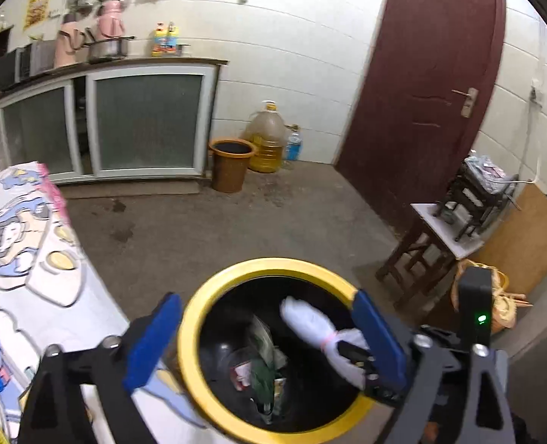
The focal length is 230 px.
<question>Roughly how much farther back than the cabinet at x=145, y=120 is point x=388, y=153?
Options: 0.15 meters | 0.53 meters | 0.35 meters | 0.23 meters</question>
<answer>0.53 meters</answer>
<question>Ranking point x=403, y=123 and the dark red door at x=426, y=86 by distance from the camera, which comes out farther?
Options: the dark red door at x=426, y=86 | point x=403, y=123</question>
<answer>point x=403, y=123</answer>
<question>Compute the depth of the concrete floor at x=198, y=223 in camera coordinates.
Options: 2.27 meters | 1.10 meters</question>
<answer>1.10 meters</answer>
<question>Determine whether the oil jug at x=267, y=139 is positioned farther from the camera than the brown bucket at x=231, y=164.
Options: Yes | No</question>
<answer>Yes</answer>
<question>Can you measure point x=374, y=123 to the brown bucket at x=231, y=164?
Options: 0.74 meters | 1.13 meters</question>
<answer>1.13 meters</answer>
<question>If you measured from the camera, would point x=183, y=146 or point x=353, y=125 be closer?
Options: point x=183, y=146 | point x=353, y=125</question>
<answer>point x=183, y=146</answer>
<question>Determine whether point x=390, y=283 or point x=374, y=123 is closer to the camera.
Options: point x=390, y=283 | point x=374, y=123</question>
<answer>point x=390, y=283</answer>
